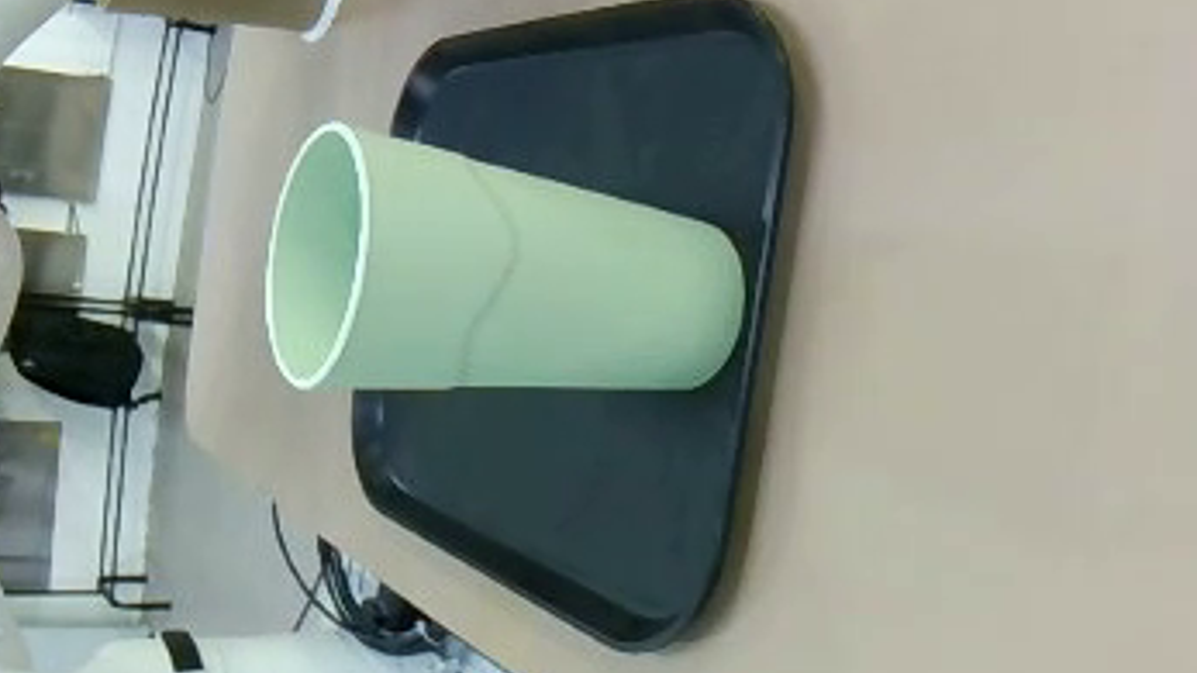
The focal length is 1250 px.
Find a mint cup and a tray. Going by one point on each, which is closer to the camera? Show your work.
Mint cup: pixel (429, 267), depth ≈ 37.7 cm
Tray: pixel (591, 498), depth ≈ 54.5 cm
Depths: 37.7 < 54.5
Closer: mint cup
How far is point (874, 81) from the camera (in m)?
0.414
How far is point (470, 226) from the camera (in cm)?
38.4
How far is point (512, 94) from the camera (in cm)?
61.5
